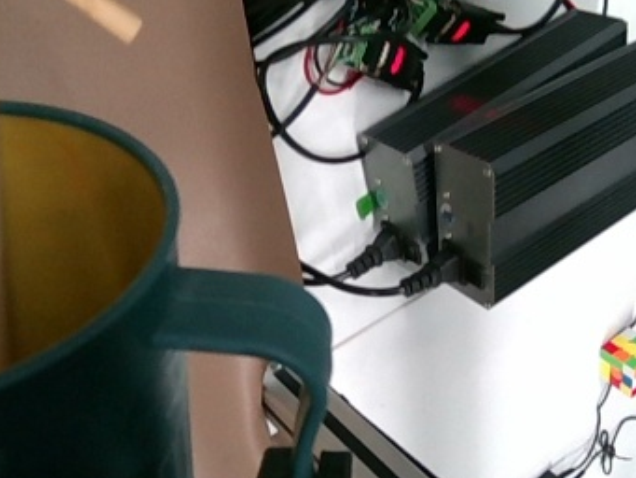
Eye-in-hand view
Q1. depth of the surface at column 94, row 94
A) 16 in
B) 41 in
C) 25 in
A1. A

Q2. Which is closest to the camera between the surface at column 30, row 396 and the surface at column 472, row 189?
A) the surface at column 30, row 396
B) the surface at column 472, row 189
A2. A

Q3. How far does the camera sit from the surface at column 107, row 139?
A) 9 in
B) 6 in
A3. B

Q4. distance from camera to the surface at column 414, row 64?
A) 20 in
B) 11 in
A4. A

Q5. Which is at less depth: the surface at column 483, row 21 or the surface at column 275, row 450?
A) the surface at column 483, row 21
B) the surface at column 275, row 450
A5. B

Q6. How far is the surface at column 107, row 139 located from the surface at column 275, row 450?
A) 6 in
B) 3 in
A6. B

Q7. Between the surface at column 483, row 21 and the surface at column 414, row 64, how far is it?
A) 2 in
B) 3 in
A7. B

